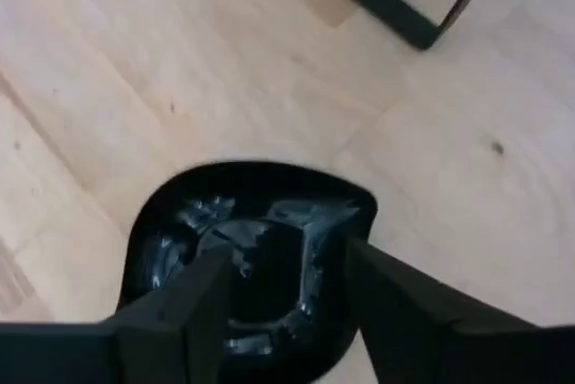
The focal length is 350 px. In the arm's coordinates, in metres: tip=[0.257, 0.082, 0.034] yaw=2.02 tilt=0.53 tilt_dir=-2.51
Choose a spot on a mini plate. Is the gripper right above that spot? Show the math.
Mini plate: at (249, 268)
Where the gripper would land: (286, 251)
Gap right in the image ≈ -0.016 m
Gap up in the image ≈ -0.007 m
Image right, in the arm's axes = (cos(yaw), sin(yaw)) = (cos(2.02), sin(2.02)) = (-0.434, 0.901)
Image up, in the arm's axes = (-sin(yaw), cos(yaw)) = (-0.901, -0.434)
Move = gap right × image right + gap up × image up = -0.016 × (-0.434, 0.901) + (-0.007) × (-0.901, -0.434) = (0.013, -0.011) m
New position = tip + move = (0.257, 0.082) + (0.013, -0.011) = (0.270, 0.071) m
Length of the move = √(0.013² + (-0.011)²) = 0.017 m
Lined up (within 0.02 m)? 0.017 < 0.02, so yes
